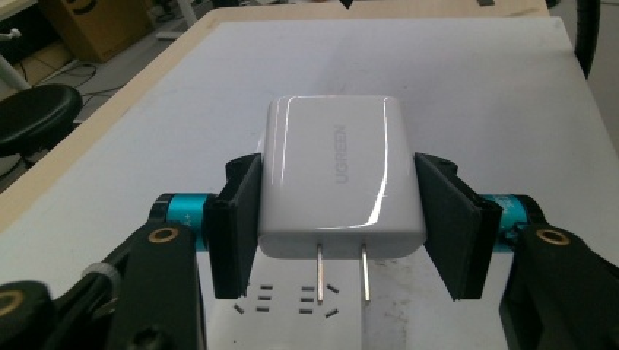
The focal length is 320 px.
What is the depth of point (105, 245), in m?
0.265
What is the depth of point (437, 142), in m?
0.286
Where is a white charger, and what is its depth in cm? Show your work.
Location: (342, 212)
Edge pixels: (262, 199), (419, 199)
Apparent span = 419 − 262 = 157 px
Physical span ≈ 4.6 cm
Distance from the camera = focal length × physical span ÷ apparent span = 320 × 4.6 ÷ 157 = 9.4 cm
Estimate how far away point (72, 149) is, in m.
0.390
